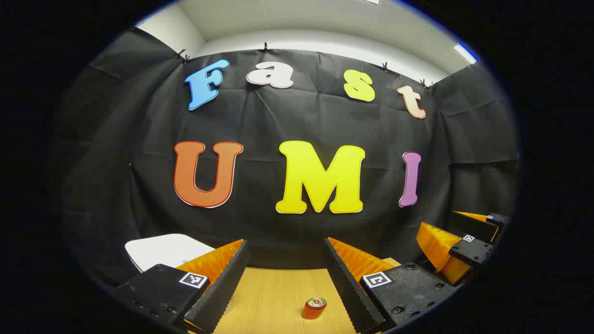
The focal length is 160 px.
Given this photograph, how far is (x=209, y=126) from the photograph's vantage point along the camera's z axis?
1.932ft

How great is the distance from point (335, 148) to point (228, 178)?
1.414 ft

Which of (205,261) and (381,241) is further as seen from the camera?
(381,241)

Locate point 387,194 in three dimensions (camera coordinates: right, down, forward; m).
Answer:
(0.377, 0.124, 0.574)

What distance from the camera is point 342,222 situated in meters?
0.568

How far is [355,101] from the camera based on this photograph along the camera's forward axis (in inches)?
25.91

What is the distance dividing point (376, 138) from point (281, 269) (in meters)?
0.786

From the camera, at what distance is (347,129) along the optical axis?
63.0 cm

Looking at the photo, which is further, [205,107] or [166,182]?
[205,107]

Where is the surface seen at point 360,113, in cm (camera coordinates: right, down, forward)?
(29.1, -28.3, 65.4)

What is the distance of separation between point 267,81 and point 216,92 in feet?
0.819

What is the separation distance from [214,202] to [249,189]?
0.155 m

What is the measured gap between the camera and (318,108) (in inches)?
24.84

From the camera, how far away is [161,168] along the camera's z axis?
510 mm

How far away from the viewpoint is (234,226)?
532 millimetres

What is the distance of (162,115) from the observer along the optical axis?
537mm
